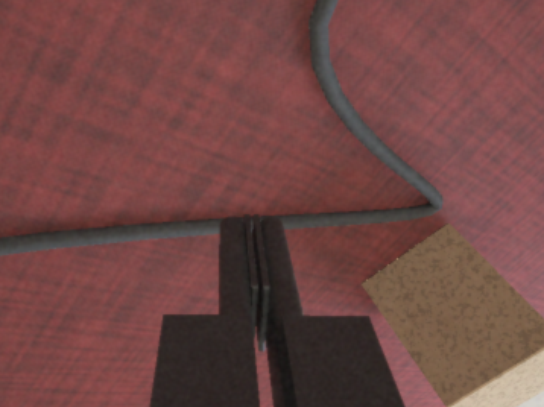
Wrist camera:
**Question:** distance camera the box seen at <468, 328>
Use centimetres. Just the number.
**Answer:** 25.0

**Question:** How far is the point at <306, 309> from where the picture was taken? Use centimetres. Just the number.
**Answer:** 28.5

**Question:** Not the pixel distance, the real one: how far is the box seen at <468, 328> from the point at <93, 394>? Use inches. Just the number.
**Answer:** 8.0

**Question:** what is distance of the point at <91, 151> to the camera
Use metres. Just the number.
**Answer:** 0.156

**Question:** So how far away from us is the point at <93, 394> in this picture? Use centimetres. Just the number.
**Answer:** 25.7

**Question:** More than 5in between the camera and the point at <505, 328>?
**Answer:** Yep.

